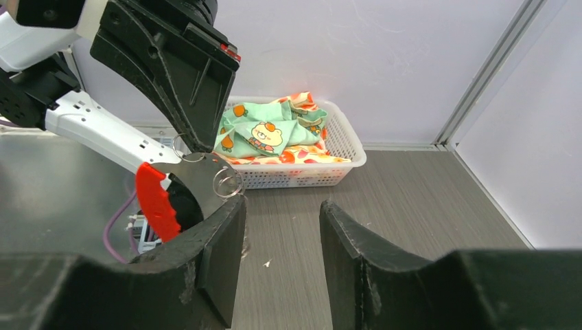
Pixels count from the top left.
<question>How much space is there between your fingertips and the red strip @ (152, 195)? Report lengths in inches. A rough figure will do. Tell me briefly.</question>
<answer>My estimate: 5 inches.</answer>
